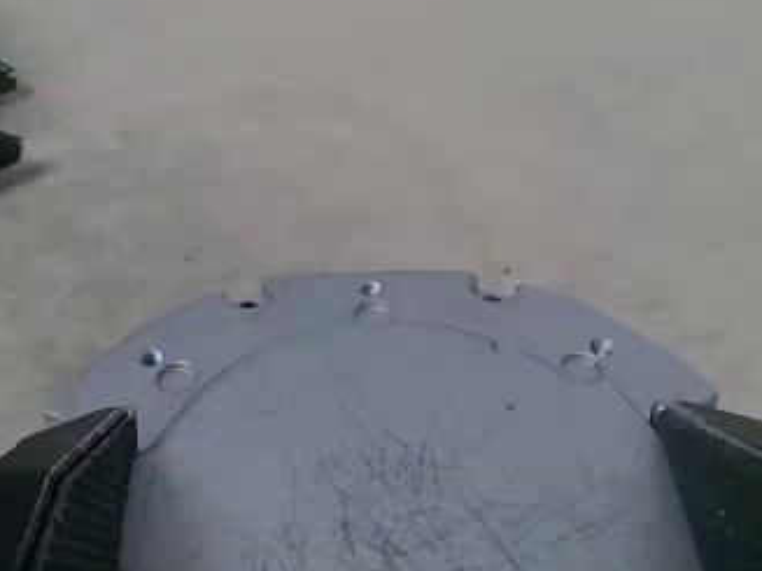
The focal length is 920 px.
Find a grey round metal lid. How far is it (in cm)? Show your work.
Position in the image: (406, 544)
Opposite edges: (127, 531), (686, 531)
Size in pixels = 686 - 127 = 559 px
Actual size ≈ 5.8 cm
Depth = focal length * actual size / size in pixels = 920 * 5.8 / 559 = 9.5 cm
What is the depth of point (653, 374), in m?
0.112
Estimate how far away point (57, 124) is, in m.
0.239
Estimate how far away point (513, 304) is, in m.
0.123
